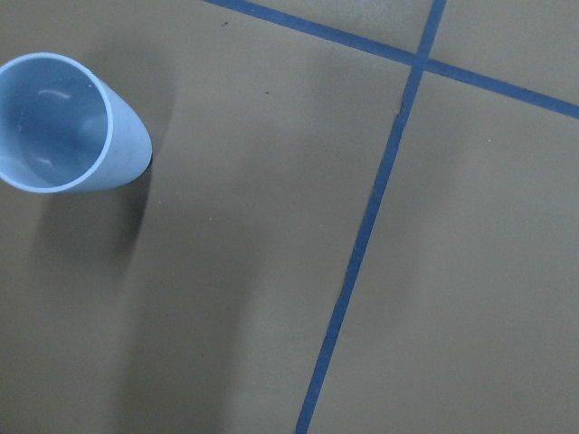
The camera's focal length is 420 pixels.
Question: Looking at this photo, what's the depth of the spot at pixel (472,236) in millimeters? A rough figure will do.
Answer: 336

Question: Determine whether the spot at pixel (465,71) is located at a distance greater than 820 millimetres from the camera. Return a boolean.
Answer: False

Question: How far back from the lens is the spot at pixel (329,349) in millimeters? A rough figure will do.
Answer: 338

Question: Tell me the distance between the spot at pixel (180,183) and the spot at pixel (472,236). Measure in millimeters. A rough figure will do.
Answer: 239

Question: i need the depth for the spot at pixel (361,226)
Measure in millimeters. A rough figure will do.
Answer: 337

Question: Please report the distance between the lens and the spot at pixel (470,240). Measure in millimeters. A rough figure will do.
Answer: 336

Question: Under 500 millimetres from the camera, the spot at pixel (454,84)? Return a boolean.
Answer: True

